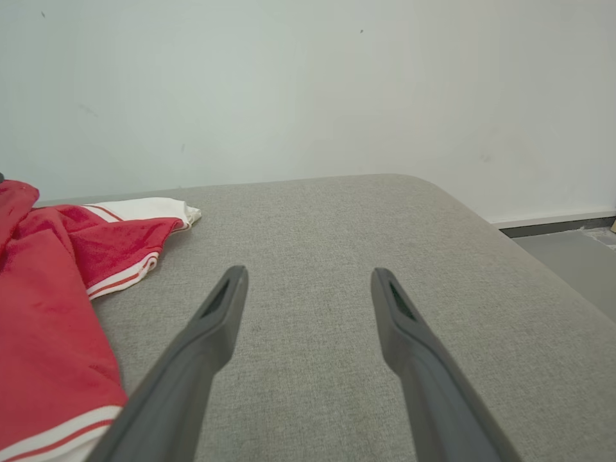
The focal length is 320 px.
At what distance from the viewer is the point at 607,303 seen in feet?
2.510

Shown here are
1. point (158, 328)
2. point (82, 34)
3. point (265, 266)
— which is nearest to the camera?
point (158, 328)

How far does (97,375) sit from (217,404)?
0.221 ft

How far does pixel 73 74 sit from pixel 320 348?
0.679m

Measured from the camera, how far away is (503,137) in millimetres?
780

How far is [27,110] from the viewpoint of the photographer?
0.589 meters

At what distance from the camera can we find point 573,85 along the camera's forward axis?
736 mm

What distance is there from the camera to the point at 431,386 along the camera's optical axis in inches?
2.64

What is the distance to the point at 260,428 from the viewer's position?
0.566 ft

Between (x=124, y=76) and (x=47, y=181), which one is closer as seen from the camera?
(x=124, y=76)

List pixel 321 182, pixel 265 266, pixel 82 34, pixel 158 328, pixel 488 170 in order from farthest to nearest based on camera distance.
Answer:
pixel 488 170
pixel 82 34
pixel 321 182
pixel 265 266
pixel 158 328

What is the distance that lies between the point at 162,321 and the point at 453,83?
741 millimetres

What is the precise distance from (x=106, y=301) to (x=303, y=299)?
0.492 ft

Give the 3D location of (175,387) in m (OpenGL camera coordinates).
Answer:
(-0.028, -0.033, -0.066)

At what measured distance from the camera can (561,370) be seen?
0.674 ft

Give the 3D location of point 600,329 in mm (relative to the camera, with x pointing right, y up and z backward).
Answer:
(233, -79, -239)

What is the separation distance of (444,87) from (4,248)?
775mm

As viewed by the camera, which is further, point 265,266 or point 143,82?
point 143,82

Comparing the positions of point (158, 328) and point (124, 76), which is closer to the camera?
point (158, 328)

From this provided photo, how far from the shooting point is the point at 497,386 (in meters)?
0.194

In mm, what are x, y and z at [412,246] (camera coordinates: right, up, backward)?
(105, -16, -316)

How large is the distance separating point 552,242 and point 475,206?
0.336 meters

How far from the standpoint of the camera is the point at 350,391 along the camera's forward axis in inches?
7.48
